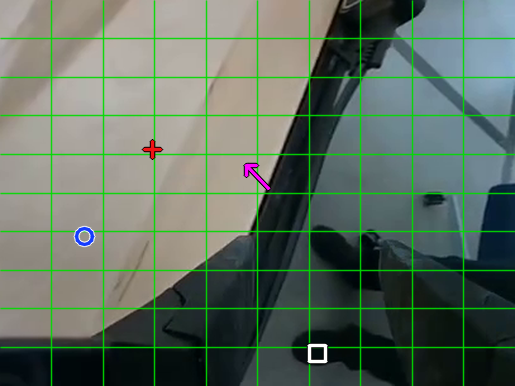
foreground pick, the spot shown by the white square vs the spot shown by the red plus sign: spot shown by the red plus sign
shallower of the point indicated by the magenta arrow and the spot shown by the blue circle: spot shown by the blue circle
